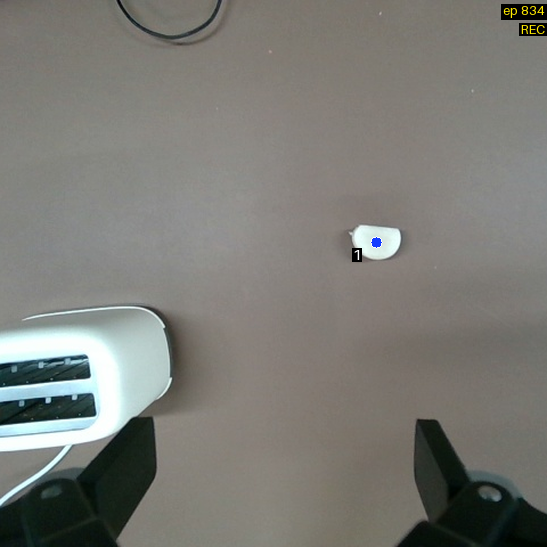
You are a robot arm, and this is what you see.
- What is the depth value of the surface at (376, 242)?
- 58.7 cm.
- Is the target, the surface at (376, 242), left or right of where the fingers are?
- Right.
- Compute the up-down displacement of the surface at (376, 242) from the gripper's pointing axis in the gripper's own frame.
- 7.3 cm up.
